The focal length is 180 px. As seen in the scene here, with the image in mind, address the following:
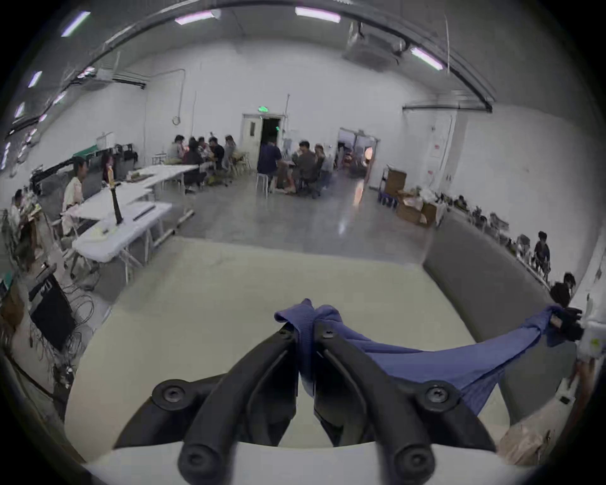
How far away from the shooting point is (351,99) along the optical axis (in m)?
4.997

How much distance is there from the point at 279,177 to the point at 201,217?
207.5 centimetres

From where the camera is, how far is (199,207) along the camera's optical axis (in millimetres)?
2774

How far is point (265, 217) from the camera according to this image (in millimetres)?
2867

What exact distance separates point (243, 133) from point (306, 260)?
6.273 m

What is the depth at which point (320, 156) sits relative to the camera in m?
3.880

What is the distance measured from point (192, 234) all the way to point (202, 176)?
2.009 metres

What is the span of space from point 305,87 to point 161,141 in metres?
5.900

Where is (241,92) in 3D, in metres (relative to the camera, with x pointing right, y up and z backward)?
(-2.138, 5.230, -4.560)

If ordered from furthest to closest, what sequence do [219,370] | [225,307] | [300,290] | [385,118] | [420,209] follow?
[385,118], [420,209], [300,290], [225,307], [219,370]

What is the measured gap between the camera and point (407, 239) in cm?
317.9

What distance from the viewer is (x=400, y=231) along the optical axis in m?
3.489

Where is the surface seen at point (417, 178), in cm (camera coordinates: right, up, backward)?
(514.9, 288.6, -671.3)

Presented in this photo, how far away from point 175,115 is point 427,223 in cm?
924.7

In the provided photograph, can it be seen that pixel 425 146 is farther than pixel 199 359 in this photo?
Yes

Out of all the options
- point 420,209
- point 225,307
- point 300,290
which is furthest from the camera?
point 420,209

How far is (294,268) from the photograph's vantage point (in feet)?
3.381

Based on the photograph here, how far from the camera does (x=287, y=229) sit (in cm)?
264.9

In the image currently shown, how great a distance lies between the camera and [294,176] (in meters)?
3.836

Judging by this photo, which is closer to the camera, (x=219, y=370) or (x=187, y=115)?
(x=219, y=370)

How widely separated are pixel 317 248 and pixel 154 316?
1.970m

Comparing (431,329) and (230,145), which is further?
(230,145)

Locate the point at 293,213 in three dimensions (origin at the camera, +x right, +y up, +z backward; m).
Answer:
(-0.171, 0.520, -3.186)
